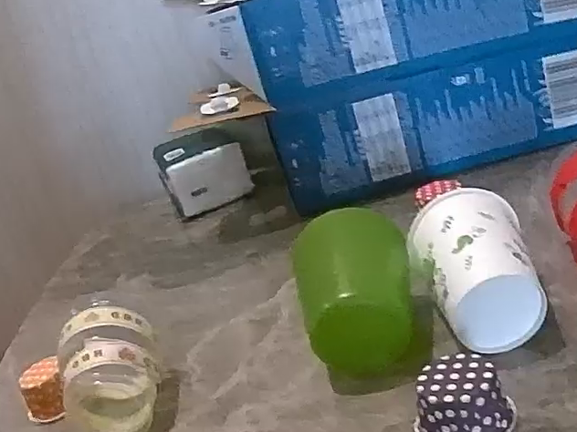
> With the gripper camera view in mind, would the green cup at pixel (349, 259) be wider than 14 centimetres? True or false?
false
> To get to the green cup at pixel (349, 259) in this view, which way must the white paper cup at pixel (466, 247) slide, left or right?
left
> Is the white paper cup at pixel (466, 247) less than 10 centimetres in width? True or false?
true
